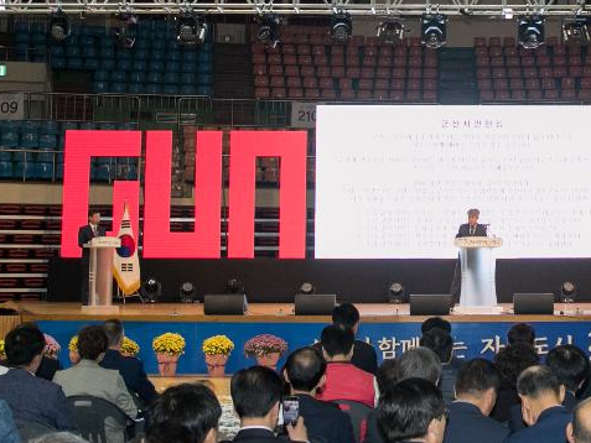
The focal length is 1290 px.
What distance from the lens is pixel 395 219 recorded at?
20799 mm

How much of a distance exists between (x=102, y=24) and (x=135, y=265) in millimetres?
12583

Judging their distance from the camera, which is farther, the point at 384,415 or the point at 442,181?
the point at 442,181

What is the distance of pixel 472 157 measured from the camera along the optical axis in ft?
67.7

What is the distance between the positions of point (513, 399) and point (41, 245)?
18388 mm

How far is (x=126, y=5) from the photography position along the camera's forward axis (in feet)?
56.3

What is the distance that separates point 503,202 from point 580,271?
5.63 feet

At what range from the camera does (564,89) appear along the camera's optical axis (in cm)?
2862

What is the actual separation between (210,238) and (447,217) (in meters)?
3.78

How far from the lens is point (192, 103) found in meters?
28.4

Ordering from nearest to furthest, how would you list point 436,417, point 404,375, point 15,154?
point 436,417
point 404,375
point 15,154

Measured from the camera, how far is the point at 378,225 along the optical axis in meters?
20.8

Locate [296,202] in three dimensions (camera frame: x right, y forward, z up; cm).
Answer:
(3, 2051, 31)

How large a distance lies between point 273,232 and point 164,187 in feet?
19.7

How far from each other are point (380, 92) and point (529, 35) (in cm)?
1080

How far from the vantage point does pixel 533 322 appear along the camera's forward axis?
17.2m

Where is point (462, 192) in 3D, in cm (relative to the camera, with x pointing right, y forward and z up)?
(269, 2071, 46)

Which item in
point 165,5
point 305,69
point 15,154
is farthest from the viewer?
point 305,69

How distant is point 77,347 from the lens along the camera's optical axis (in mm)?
9500

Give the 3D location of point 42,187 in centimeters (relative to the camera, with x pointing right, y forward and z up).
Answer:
(-464, 2492, 67)

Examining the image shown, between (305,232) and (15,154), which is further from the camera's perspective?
(15,154)

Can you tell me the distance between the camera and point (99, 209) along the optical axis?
24737 millimetres
